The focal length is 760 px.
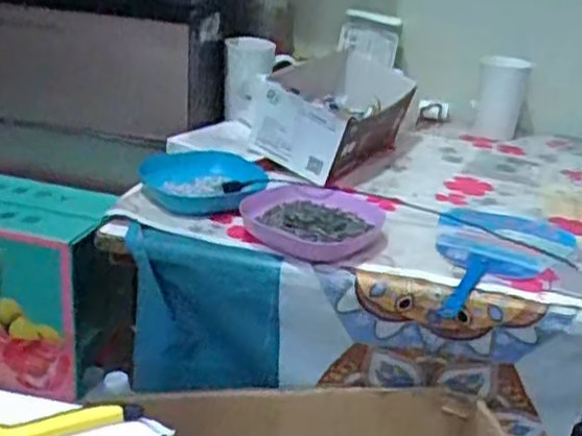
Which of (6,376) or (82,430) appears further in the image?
(6,376)

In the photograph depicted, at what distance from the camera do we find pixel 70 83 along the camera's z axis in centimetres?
101.5

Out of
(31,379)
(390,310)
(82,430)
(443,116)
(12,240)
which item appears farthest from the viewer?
(443,116)

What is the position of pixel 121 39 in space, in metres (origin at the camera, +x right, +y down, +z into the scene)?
(-0.217, -0.230, 0.981)

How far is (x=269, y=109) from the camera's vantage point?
0.902m

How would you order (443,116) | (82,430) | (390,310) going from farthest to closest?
(443,116) → (390,310) → (82,430)

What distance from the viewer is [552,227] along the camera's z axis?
34.05 inches

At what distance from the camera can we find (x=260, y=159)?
0.938m

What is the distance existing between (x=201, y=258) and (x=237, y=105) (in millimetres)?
330

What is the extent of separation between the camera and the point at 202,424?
31.62 inches

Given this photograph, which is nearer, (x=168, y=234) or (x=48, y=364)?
(x=168, y=234)

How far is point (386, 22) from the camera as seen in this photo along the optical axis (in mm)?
1077

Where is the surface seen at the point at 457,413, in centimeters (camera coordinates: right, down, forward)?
(17.5, 20.6, 79.4)

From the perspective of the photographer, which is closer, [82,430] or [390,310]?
[82,430]

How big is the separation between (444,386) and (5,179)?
2.083ft

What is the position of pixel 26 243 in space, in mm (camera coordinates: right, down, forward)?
(-312, 30, 904)

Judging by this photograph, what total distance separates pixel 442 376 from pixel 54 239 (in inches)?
18.48

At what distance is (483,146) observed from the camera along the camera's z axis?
113.0 centimetres

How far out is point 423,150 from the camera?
1.070 m

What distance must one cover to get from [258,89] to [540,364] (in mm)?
491

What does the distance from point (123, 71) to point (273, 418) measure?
492 millimetres

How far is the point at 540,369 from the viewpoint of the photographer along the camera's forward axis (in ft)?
2.453

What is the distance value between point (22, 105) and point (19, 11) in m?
0.129
